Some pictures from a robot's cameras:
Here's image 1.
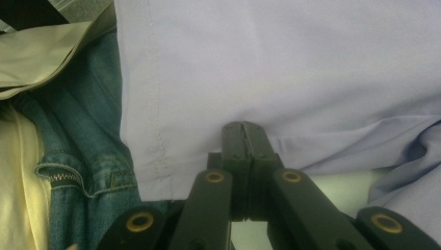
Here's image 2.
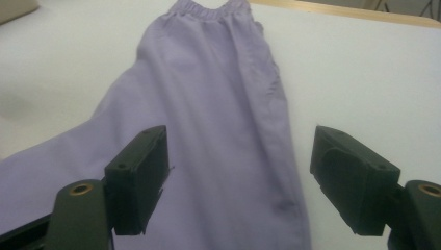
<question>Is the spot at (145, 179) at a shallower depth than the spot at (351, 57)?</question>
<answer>Yes</answer>
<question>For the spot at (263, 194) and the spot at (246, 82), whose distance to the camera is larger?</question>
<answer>The spot at (246, 82)</answer>
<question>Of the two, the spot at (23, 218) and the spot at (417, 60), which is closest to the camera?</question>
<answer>The spot at (23, 218)</answer>
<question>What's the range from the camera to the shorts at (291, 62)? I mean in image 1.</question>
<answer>0.106 meters</answer>
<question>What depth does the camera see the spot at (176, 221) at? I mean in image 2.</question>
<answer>0.155 meters</answer>
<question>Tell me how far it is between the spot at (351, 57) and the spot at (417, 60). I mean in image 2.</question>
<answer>0.073 meters</answer>
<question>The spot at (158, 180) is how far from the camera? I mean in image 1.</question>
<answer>0.114 meters</answer>
